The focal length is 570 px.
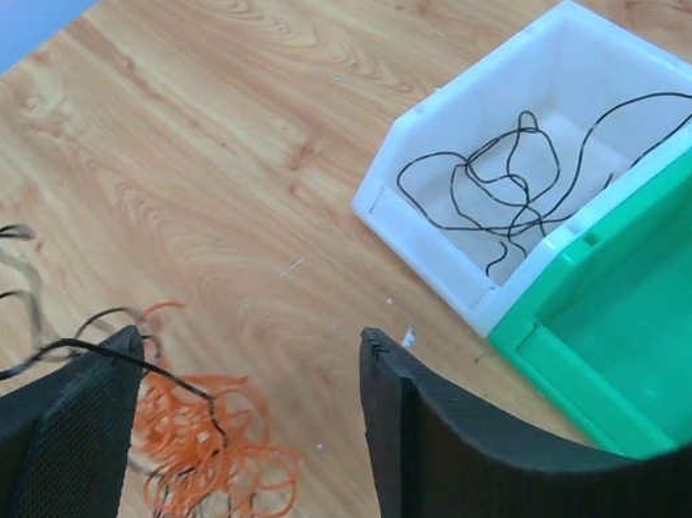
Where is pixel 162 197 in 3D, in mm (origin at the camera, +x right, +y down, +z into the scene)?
(-146, -49, 435)

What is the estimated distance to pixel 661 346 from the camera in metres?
0.343

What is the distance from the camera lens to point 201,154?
452 millimetres

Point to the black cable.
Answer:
[51,346]

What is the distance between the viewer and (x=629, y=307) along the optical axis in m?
0.355

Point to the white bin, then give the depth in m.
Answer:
(419, 239), 0.349 m

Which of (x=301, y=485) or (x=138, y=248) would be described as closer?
(x=301, y=485)

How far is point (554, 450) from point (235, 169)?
0.396 metres

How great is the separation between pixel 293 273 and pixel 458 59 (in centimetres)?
22.5

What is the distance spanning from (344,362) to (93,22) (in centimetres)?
44.3

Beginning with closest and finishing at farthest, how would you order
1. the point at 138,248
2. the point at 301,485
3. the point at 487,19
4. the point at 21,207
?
1. the point at 301,485
2. the point at 138,248
3. the point at 21,207
4. the point at 487,19

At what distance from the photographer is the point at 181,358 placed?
1.208 feet

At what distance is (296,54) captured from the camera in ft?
1.618

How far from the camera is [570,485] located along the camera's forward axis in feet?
0.158

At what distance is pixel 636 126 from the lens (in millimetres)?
375

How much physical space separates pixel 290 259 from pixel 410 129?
0.398ft

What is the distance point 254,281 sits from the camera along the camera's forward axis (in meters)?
0.392

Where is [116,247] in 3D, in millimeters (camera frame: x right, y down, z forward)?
(-178, -9, 417)

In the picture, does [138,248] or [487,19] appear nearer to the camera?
[138,248]
